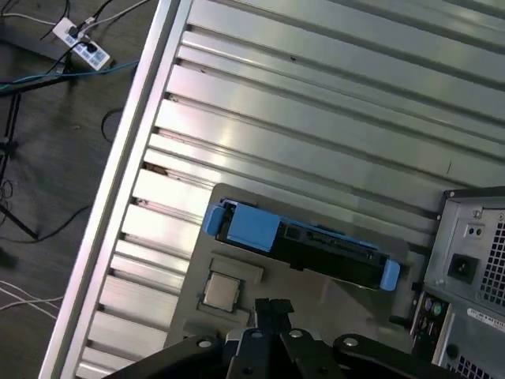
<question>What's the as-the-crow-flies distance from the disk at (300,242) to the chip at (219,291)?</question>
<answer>0.165 metres</answer>
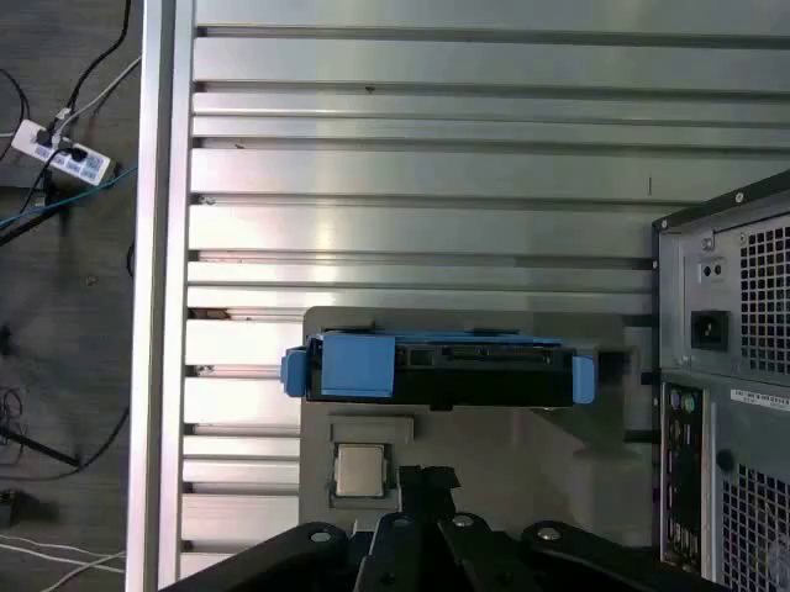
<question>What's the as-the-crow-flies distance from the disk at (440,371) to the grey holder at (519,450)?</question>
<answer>0.177 metres</answer>
